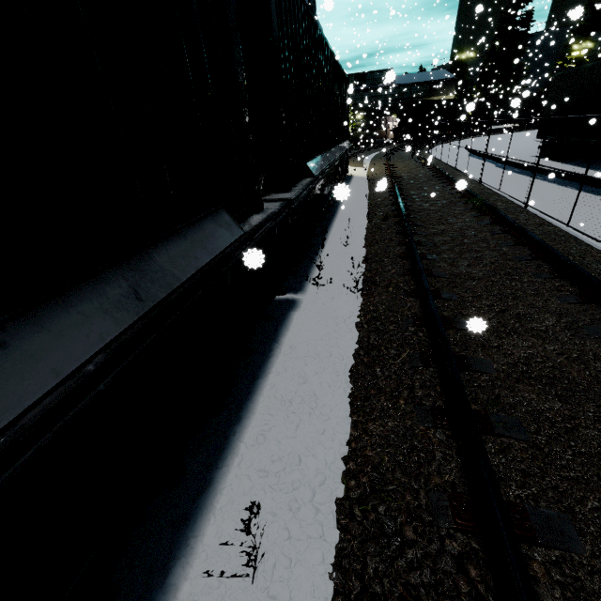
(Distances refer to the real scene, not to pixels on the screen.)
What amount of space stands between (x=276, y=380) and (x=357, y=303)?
6.27 ft

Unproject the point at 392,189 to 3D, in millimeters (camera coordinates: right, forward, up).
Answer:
(3473, 11398, 4221)

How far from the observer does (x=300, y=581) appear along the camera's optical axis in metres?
1.72

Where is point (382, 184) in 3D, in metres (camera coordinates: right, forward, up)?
(1.41, 5.15, 1.99)

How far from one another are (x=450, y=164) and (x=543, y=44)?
56.4m

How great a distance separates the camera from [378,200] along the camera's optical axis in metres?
10.1

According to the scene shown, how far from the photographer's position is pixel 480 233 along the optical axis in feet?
21.0

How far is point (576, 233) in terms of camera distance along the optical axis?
20.9ft

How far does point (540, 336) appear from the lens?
3.34m

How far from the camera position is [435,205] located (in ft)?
29.0

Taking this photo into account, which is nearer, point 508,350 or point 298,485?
point 298,485

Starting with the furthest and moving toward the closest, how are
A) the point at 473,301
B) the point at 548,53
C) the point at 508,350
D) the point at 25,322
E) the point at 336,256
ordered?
the point at 548,53, the point at 336,256, the point at 473,301, the point at 508,350, the point at 25,322

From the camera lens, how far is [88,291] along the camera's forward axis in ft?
4.30

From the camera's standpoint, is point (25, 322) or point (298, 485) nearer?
point (25, 322)

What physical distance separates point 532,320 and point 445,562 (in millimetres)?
3012

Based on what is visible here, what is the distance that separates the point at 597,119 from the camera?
11.5 m

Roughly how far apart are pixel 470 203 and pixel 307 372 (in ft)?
26.6

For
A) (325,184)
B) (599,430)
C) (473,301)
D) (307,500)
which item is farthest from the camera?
(325,184)

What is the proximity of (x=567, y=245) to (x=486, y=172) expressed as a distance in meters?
10.5

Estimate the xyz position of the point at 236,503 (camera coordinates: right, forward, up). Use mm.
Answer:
(-437, 2041, -1381)

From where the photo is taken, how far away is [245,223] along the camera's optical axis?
9.62 feet

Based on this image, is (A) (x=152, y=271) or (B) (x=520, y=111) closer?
(A) (x=152, y=271)

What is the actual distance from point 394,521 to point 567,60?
69207 millimetres
